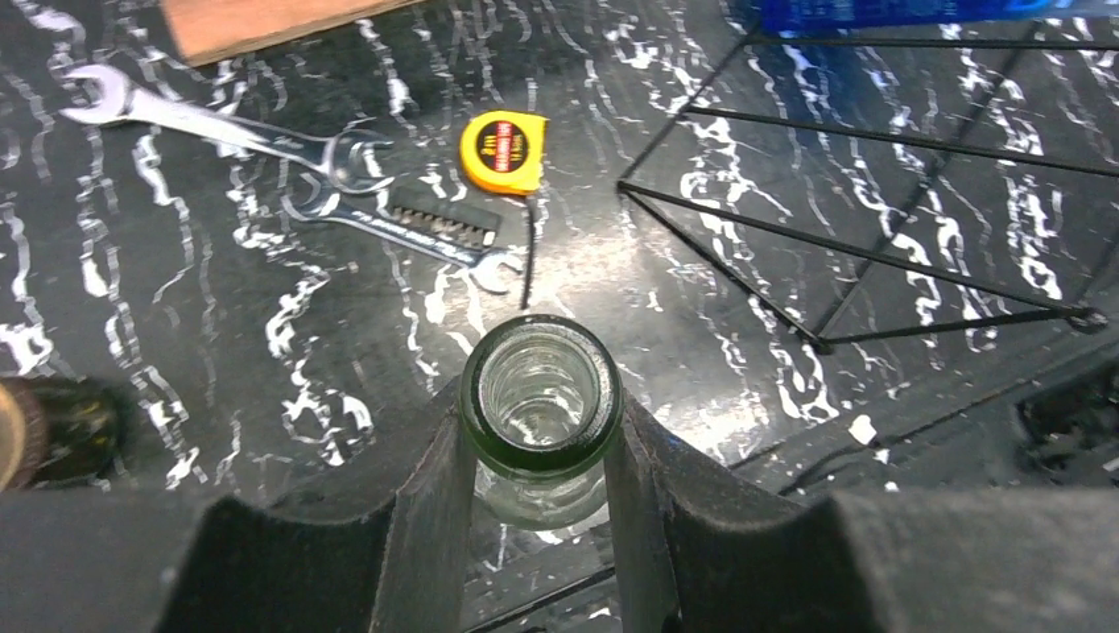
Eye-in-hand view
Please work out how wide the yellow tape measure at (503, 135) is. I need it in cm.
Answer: 5.8 centimetres
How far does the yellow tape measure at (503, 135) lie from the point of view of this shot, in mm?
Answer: 406 millimetres
